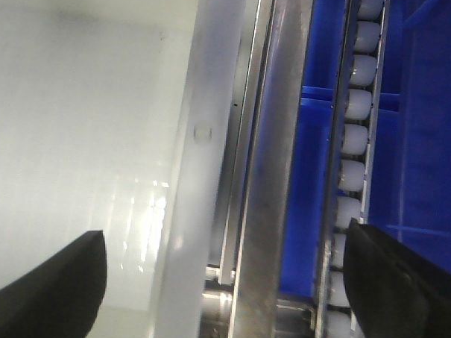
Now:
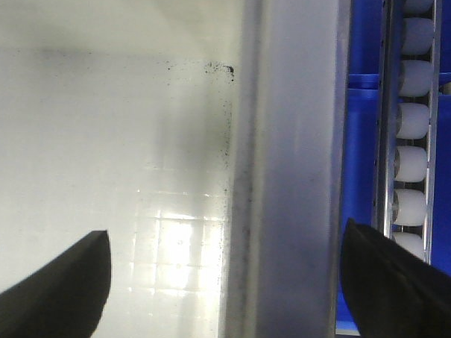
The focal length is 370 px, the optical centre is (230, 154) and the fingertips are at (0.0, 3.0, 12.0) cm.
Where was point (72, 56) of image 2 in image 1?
[81, 20]
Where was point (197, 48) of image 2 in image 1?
[185, 23]
